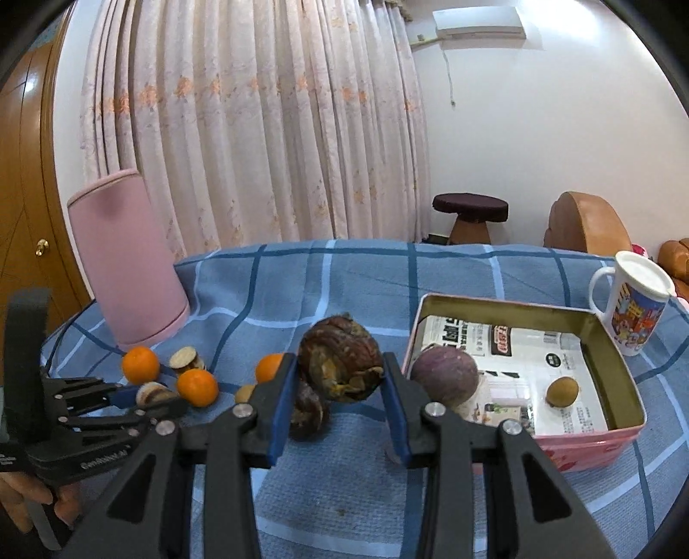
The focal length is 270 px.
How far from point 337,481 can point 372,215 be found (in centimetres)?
180.6

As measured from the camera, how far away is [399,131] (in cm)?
177.3

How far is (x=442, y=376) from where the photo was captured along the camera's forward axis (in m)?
0.159

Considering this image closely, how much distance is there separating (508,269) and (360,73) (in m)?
1.798

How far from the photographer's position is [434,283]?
0.290 m

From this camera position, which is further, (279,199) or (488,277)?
(279,199)

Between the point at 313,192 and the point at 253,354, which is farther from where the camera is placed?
the point at 313,192

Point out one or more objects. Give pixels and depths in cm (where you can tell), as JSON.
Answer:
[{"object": "smooth purple ball", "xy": [446, 379], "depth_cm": 15.8}, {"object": "knobbly brown root", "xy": [341, 362], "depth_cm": 10.0}, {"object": "pink metal tin", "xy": [577, 452]}]

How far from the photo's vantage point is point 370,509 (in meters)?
0.119

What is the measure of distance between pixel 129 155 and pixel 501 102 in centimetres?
256.6

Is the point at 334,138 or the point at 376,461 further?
the point at 334,138

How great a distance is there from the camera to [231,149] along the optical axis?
3.274ft

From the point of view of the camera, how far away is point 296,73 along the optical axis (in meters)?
0.970

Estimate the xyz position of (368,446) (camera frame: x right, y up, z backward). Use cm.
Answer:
(2.2, -10.6, -16.1)

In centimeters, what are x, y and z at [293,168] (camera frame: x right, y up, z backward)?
(-21.8, 65.3, -124.6)

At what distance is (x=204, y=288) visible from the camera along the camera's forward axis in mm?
354

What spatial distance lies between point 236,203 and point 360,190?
0.860m

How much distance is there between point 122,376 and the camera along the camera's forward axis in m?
0.227
